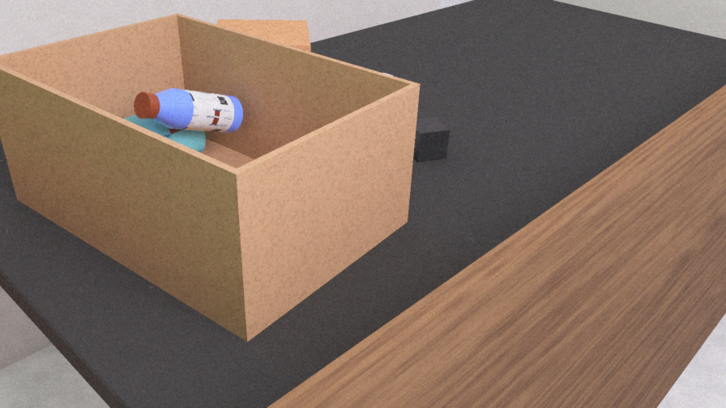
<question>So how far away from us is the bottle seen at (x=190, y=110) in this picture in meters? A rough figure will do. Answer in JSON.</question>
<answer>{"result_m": 0.76}</answer>
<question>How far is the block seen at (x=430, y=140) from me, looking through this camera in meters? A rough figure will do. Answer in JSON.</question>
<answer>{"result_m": 0.88}</answer>
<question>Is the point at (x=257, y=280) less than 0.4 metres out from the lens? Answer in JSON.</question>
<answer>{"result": false}</answer>
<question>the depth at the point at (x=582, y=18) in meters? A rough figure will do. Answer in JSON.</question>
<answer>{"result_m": 1.59}</answer>
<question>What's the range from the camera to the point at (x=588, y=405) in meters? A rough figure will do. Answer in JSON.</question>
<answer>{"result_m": 0.85}</answer>
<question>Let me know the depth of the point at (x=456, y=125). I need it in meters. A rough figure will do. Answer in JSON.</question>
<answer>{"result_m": 1.01}</answer>
